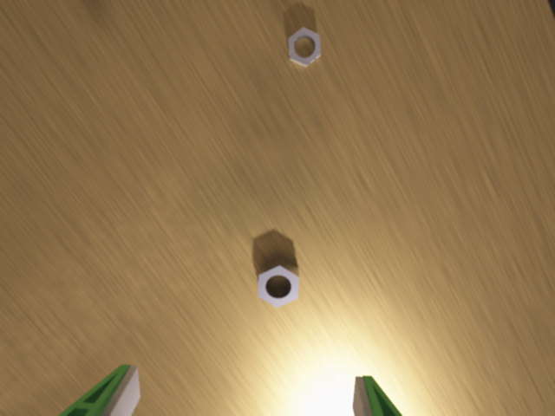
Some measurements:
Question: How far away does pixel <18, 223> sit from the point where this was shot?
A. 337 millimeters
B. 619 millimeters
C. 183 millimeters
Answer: C

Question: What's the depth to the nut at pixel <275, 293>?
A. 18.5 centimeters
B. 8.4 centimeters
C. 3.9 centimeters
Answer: A

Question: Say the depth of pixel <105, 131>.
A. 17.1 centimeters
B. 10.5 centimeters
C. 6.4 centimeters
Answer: A

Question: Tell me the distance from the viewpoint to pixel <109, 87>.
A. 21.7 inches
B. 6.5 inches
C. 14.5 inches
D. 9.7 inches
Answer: B

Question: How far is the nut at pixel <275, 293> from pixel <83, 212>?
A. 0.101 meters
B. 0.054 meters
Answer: A

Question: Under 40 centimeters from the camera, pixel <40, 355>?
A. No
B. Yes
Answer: B

